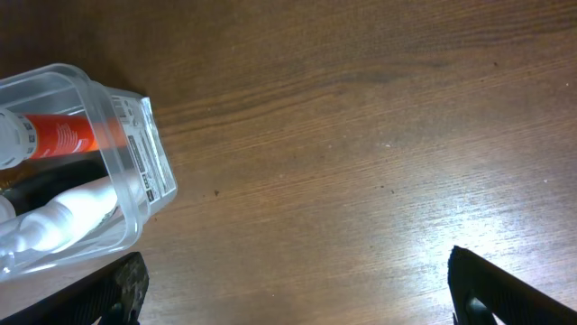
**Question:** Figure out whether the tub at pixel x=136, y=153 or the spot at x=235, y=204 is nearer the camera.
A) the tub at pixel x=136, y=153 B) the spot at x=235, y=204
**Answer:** A

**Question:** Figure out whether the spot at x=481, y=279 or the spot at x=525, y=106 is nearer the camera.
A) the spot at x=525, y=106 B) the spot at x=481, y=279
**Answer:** B

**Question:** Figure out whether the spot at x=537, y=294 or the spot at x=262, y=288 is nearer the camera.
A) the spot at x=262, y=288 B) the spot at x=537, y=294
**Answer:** B

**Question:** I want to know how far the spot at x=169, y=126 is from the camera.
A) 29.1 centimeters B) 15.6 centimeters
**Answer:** A

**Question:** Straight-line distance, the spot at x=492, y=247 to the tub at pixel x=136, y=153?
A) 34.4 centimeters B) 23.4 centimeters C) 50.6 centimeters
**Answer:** A

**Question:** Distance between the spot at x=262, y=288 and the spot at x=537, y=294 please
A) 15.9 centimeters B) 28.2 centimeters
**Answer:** B

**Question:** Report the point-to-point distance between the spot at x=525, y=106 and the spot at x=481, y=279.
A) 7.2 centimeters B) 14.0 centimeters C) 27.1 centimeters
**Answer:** C

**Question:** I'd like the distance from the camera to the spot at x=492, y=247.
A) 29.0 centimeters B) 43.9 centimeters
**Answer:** A

